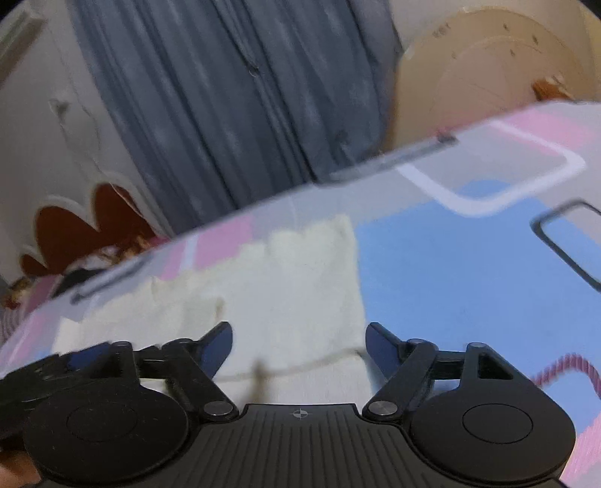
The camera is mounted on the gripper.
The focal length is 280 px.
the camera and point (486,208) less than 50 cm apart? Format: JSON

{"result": true}

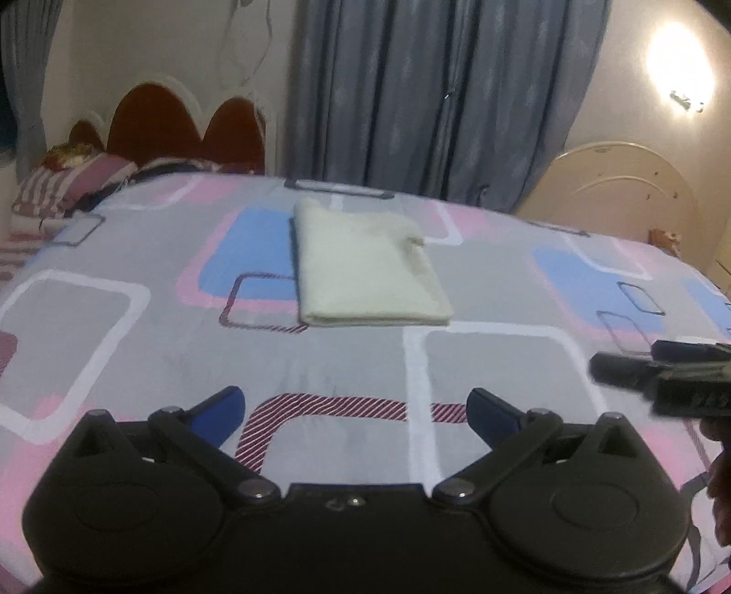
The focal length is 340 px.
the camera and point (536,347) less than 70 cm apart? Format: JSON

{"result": true}

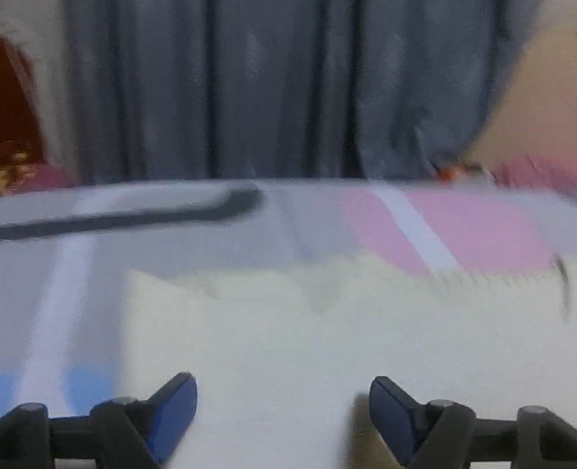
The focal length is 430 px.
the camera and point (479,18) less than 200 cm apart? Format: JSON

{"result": true}

